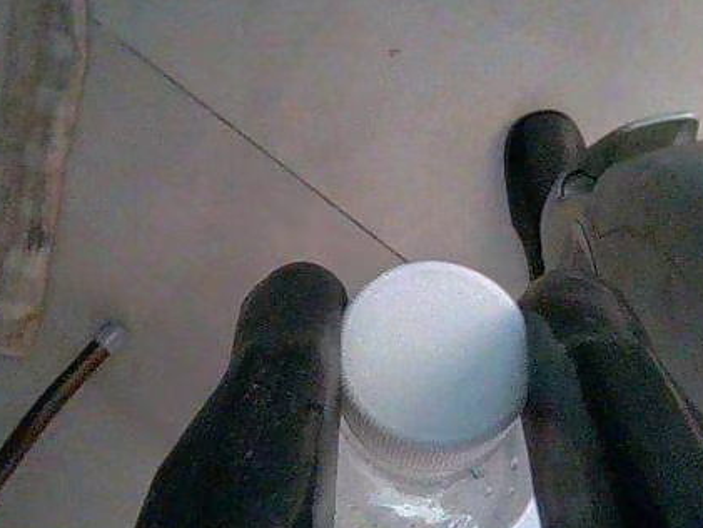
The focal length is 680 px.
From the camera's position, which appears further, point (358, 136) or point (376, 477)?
point (358, 136)

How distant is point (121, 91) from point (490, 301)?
63.3cm

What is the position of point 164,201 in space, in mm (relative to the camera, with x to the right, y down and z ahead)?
(-181, -61, 673)

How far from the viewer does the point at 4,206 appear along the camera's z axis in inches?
27.48

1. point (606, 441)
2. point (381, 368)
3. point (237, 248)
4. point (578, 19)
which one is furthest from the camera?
point (237, 248)

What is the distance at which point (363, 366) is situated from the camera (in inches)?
3.49

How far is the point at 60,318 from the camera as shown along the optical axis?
2.359 feet

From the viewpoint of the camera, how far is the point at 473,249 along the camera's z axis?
63.1 cm

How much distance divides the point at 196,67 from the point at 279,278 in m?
0.586

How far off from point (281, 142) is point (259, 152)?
2.3cm

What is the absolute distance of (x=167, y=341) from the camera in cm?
70.4

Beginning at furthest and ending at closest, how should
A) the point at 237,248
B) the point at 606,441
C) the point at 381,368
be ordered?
the point at 237,248 → the point at 381,368 → the point at 606,441

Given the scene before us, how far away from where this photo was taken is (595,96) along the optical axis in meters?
0.586

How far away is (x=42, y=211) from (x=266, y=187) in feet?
0.759

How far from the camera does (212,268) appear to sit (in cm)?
67.9

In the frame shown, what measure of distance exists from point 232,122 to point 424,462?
58.8 cm

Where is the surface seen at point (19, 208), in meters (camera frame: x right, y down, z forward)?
(-0.331, -0.056, 0.695)

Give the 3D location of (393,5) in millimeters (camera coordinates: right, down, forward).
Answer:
(37, -225, 598)

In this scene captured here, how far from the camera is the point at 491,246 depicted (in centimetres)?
62.8

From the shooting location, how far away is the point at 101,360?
68.0cm

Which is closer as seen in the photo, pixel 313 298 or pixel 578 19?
pixel 313 298

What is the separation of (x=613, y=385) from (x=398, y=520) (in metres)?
0.062
